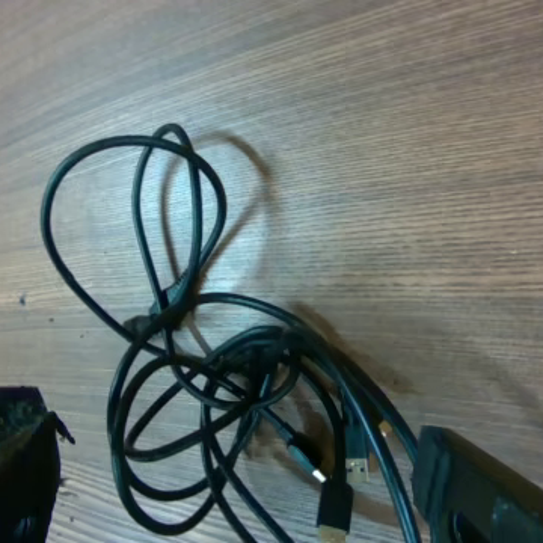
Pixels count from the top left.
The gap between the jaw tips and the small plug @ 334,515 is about 177 mm.
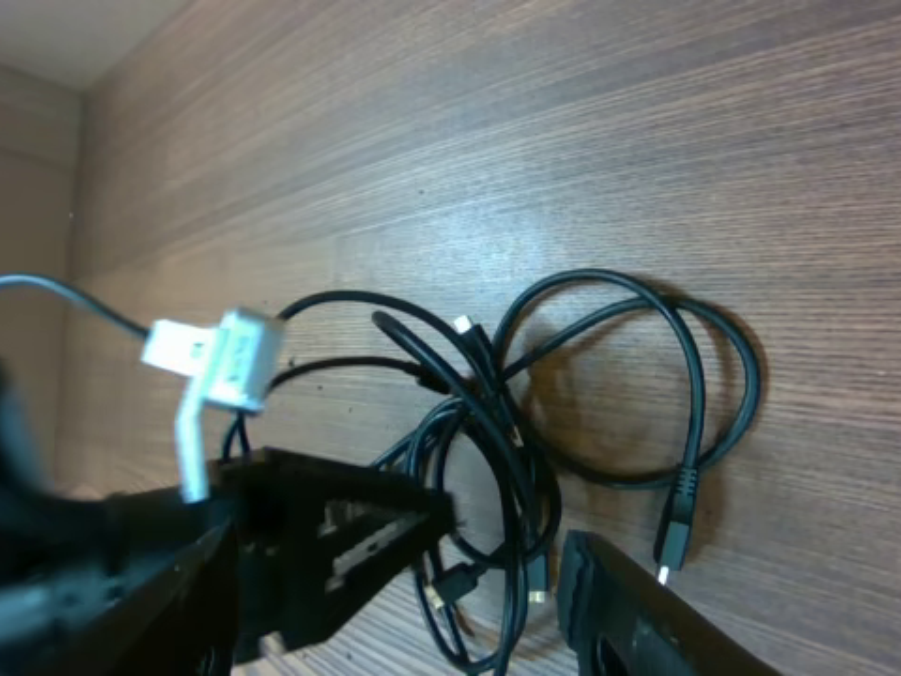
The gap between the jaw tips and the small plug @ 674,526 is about 196 mm.
